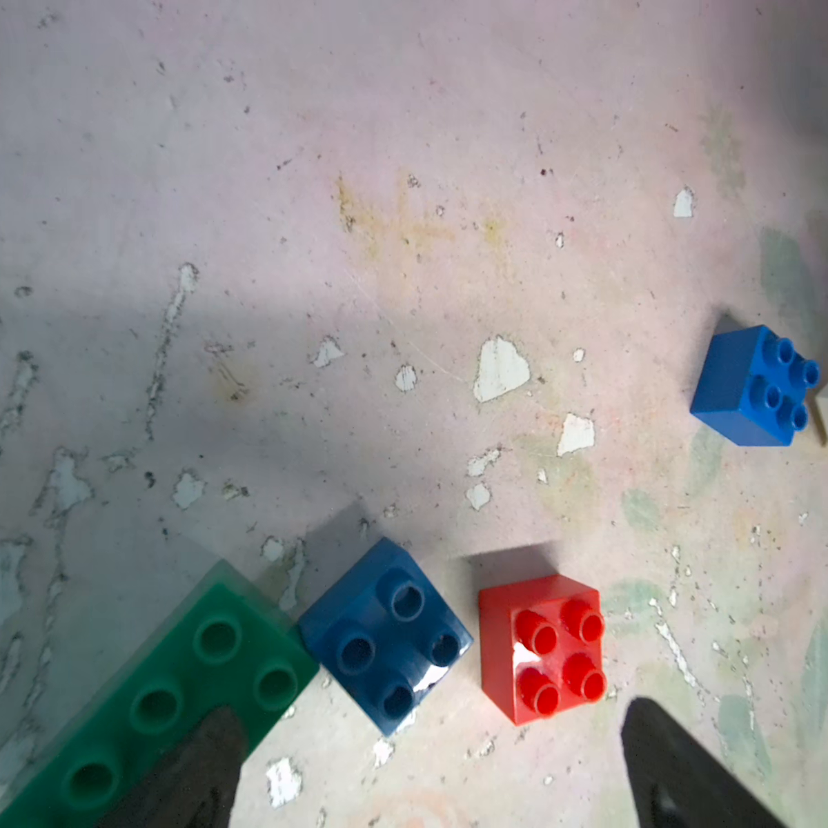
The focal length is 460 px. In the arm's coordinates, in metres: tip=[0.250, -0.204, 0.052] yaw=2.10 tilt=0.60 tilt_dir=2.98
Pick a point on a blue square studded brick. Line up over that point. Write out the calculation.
Blue square studded brick: at (384, 633)
Where the gripper would land: (398, 662)
Gap right in the picture ≈ -0.003 m
Gap up in the picture ≈ 0.006 m
Picture right, in the arm's axes = (cos(yaw), sin(yaw)) = (cos(2.10), sin(2.10)) = (-0.505, 0.863)
Picture up, in the arm's axes = (-sin(yaw), cos(yaw)) = (-0.863, -0.505)
Move = gap right · picture right + gap up · picture up = -0.003 · (-0.505, 0.863) + 0.006 · (-0.863, -0.505) = (-0.004, -0.006) m
Goal = tip + move = (0.250, -0.204) + (-0.004, -0.006) = (0.246, -0.210) m
Length of the move = √((-0.004)² + (-0.006)²) = 0.007 m
Lined up to begin with (within 0.02 m)? 0.007 < 0.02, so yes
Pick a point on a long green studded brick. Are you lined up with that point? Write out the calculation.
Long green studded brick: at (219, 657)
Where the gripper would land: (398, 662)
Gap right in the picture ≈ -0.039 m
Gap up in the picture ≈ 0.010 m
Picture right, in the arm's axes = (cos(yaw), sin(yaw)) = (cos(2.10), sin(2.10)) = (-0.505, 0.863)
Picture up, in the arm's axes = (-sin(yaw), cos(yaw)) = (-0.863, -0.505)
Move = gap right · picture right + gap up · picture up = -0.039 · (-0.505, 0.863) + 0.010 · (-0.863, -0.505) = (0.011, -0.039) m
Goal = tip + move = (0.250, -0.204) + (0.011, -0.039) = (0.261, -0.243) m
Length of the move = √(0.011² + (-0.039)²) = 0.041 m
Lined up (within 0.02 m)? 0.041 ≥ 0.02, so no
